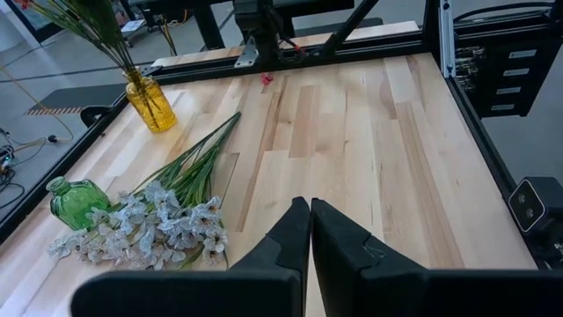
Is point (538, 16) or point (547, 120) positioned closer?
point (538, 16)

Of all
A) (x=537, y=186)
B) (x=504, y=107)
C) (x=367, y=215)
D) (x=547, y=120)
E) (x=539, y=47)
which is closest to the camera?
(x=537, y=186)

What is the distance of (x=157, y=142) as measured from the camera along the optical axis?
0.570 meters

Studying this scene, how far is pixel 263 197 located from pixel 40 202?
16.68 inches

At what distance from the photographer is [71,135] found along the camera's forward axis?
2427mm

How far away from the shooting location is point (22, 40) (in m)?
4.347

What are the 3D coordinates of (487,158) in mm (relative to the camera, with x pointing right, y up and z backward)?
(272, 3, -377)

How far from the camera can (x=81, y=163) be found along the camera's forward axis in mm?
572

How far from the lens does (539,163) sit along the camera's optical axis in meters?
1.345

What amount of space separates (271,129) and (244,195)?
15.5 cm

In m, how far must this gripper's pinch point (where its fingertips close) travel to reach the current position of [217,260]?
0.282

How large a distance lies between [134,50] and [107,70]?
0.409m

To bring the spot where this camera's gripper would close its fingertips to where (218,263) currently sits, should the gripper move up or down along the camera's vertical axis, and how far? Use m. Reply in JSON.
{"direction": "down", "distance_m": 0.108}

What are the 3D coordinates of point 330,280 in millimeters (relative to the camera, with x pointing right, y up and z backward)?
(13, -33, -78)

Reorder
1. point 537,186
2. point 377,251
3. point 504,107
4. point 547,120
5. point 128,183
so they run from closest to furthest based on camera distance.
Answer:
point 377,251 < point 537,186 < point 128,183 < point 504,107 < point 547,120

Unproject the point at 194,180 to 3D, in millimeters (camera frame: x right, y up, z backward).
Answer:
(-130, -29, -417)

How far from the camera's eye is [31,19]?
4.250 metres

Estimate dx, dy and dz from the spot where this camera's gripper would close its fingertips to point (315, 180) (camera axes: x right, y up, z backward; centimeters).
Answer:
(3.6, -0.9, -30.6)

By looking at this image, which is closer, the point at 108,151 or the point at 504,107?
the point at 108,151

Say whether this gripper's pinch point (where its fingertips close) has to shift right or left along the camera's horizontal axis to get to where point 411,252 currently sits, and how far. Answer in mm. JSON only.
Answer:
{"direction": "right", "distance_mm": 131}

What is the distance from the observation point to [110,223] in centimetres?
40.6

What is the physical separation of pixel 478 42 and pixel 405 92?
0.222 m

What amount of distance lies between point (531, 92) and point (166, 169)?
77.3cm

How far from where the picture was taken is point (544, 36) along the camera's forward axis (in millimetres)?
547

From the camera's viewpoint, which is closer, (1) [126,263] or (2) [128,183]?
(1) [126,263]

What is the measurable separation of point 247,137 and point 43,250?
14.11 inches

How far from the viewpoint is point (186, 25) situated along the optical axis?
12.281 ft
